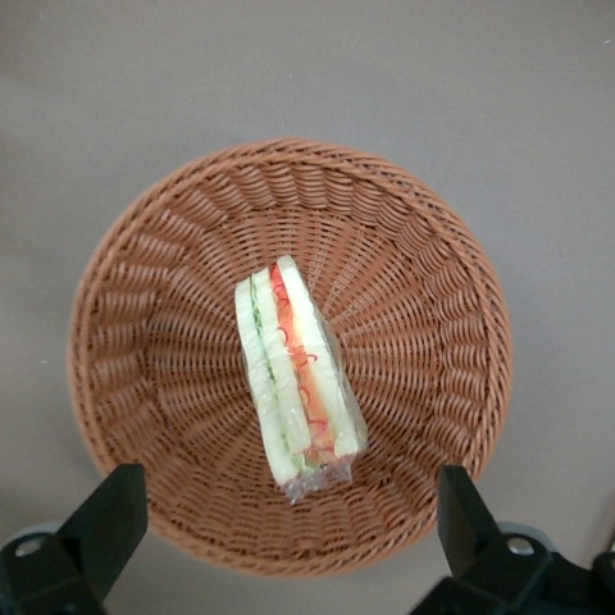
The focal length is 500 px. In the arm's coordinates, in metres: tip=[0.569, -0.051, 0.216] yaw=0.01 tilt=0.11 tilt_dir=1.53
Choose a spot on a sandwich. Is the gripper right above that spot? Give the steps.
Sandwich: at (295, 373)
Going straight down, the gripper lands at: (308, 401)
Gap right in the picture ≈ -0.007 m
Gap up in the picture ≈ 0.013 m
Picture right, in the arm's axes = (cos(yaw), sin(yaw)) = (cos(0.01), sin(0.01)) = (1.000, 0.010)
Picture up, in the arm's axes = (-sin(yaw), cos(yaw)) = (-0.010, 1.000)
Move = gap right · picture right + gap up · picture up = -0.007 · (1.000, 0.010) + 0.013 · (-0.010, 1.000) = (-0.007, 0.013) m
Goal = tip + move = (0.569, -0.051) + (-0.007, 0.013) = (0.562, -0.038) m
Distance to move = √((-0.007)² + 0.013²) = 0.015 m
Lined up (within 0.02 m)? 0.015 < 0.02, so yes
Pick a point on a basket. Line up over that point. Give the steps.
Basket: at (162, 256)
Going straight down, the gripper lands at: (308, 401)
Gap right in the picture ≈ -0.104 m
Gap up in the picture ≈ 0.083 m
Picture right, in the arm's axes = (cos(yaw), sin(yaw)) = (cos(0.01), sin(0.01)) = (1.000, 0.010)
Picture up, in the arm's axes = (-sin(yaw), cos(yaw)) = (-0.010, 1.000)
Move = gap right · picture right + gap up · picture up = -0.104 · (1.000, 0.010) + 0.083 · (-0.010, 1.000) = (-0.105, 0.082) m
Goal = tip + move = (0.569, -0.051) + (-0.105, 0.082) = (0.464, 0.031) m
Distance to move = √((-0.105)² + 0.082²) = 0.133 m
Lined up before the move (within 0.02 m)? 0.133 ≥ 0.02, so no
